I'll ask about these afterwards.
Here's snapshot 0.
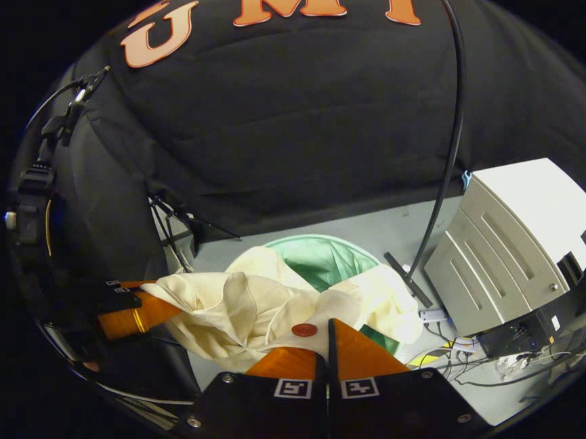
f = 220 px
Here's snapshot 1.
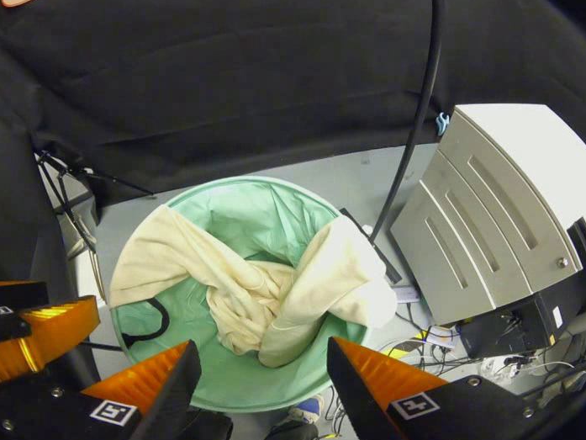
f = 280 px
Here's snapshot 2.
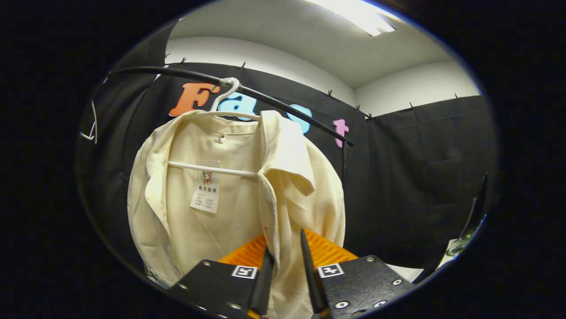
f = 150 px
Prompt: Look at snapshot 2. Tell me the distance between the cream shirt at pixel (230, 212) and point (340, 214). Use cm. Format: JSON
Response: {"estimate_cm": 16.0}

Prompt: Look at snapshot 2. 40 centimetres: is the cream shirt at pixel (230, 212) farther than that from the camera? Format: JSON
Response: {"estimate": false}

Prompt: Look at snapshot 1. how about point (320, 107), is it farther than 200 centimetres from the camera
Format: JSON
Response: {"estimate": false}

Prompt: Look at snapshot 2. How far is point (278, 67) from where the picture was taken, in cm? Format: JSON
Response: {"estimate_cm": 163.3}

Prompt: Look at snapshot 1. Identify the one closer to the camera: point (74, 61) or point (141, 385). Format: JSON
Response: {"estimate": "point (141, 385)"}

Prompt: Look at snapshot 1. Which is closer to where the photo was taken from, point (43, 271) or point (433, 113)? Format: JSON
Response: {"estimate": "point (43, 271)"}

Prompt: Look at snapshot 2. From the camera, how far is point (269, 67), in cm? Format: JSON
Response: {"estimate_cm": 158.4}

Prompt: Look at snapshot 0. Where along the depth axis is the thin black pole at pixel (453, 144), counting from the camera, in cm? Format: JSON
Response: {"estimate_cm": 35.3}

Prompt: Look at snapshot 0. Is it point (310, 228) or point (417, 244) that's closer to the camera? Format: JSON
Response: {"estimate": "point (417, 244)"}

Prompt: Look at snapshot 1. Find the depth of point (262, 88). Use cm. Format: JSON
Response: {"estimate_cm": 76.4}

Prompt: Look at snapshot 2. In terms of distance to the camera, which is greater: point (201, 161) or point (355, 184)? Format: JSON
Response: {"estimate": "point (355, 184)"}

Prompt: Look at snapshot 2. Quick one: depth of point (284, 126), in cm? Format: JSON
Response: {"estimate_cm": 16.7}

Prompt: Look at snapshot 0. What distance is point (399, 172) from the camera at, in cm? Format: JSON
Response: {"estimate_cm": 92.6}

